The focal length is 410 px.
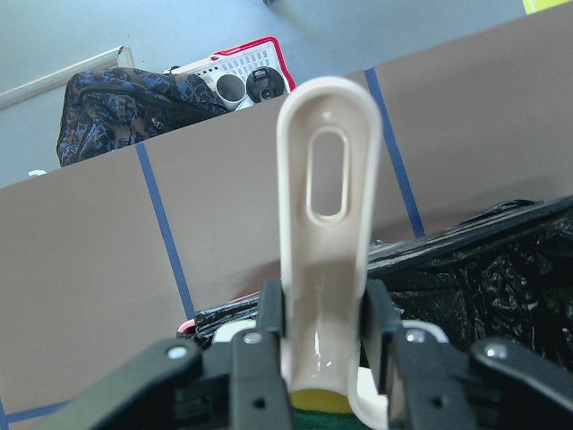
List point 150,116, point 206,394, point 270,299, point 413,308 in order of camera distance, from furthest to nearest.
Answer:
1. point 150,116
2. point 413,308
3. point 270,299
4. point 206,394

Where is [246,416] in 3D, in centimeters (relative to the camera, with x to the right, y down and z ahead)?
(-0.8, 3.8, 7.8)

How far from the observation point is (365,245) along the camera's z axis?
0.136m

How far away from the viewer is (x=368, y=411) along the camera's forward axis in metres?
0.162

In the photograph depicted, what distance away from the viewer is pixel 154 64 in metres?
1.168

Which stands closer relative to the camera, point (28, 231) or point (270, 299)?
point (270, 299)

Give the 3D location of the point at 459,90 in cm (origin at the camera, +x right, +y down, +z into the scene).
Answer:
(14.9, -10.9, 36.5)

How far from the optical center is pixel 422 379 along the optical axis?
88 mm

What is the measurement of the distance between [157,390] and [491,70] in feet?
1.238

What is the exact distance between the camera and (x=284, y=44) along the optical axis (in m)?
1.130

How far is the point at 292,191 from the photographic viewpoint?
0.434ft

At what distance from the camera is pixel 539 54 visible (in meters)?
0.356

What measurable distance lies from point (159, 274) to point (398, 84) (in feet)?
0.923

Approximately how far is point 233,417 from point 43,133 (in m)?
1.344

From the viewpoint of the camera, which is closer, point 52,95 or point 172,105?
point 172,105

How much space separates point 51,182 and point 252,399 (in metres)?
0.386

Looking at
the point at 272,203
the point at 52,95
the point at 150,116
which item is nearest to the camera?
the point at 272,203

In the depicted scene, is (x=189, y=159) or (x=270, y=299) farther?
(x=189, y=159)

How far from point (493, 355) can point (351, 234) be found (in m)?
0.055

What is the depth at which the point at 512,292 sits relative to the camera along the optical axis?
13.46 inches

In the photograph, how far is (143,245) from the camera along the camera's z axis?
39.2 cm

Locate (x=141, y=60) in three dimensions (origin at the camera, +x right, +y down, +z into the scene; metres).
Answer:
(-0.421, -0.434, 1.172)
